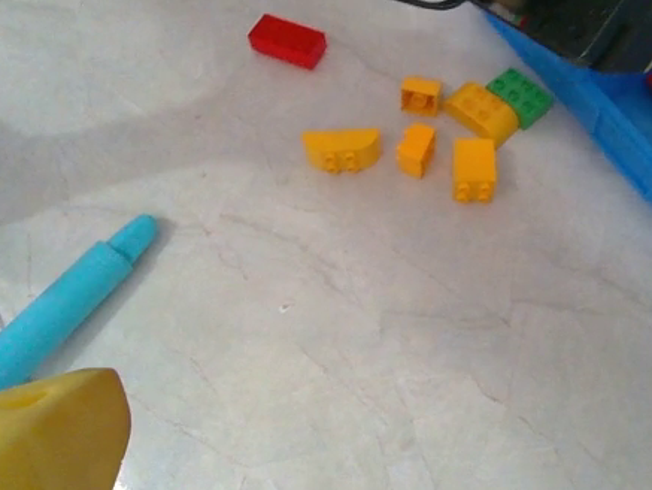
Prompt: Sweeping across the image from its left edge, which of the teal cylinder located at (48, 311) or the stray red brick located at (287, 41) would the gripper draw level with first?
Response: the teal cylinder

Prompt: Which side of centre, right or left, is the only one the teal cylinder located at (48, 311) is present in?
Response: left

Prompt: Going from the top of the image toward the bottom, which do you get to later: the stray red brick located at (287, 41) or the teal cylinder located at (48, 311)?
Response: the teal cylinder

